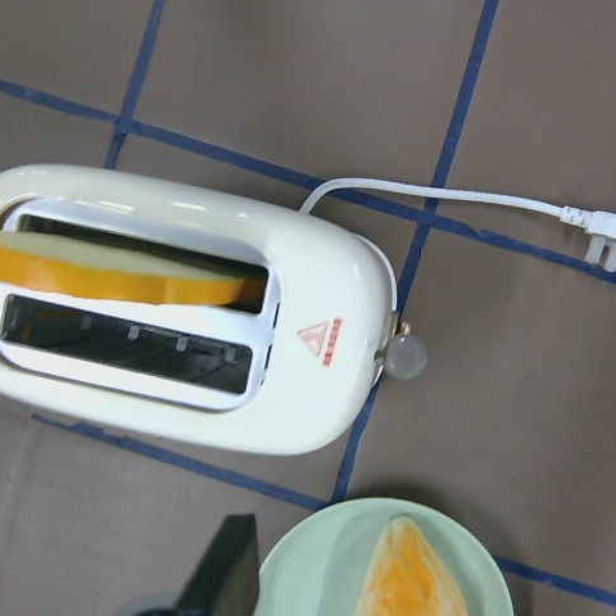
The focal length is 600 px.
I need to line up with the red warning-triangle sticker at (x=318, y=338). How far sideways (centimetres)? A rough figure will do. Write numbers in words. Answer: Five centimetres left.
if the hand moves 8 centimetres straight ahead, does it still fall short of the red warning-triangle sticker at (x=318, y=338) Answer: Yep.
From the hand camera, give the red warning-triangle sticker at (x=318, y=338)'s vertical offset from the gripper centerline. Report lengths in centimetres. A rough figure will do. Write numbers in words. Answer: Three centimetres up.
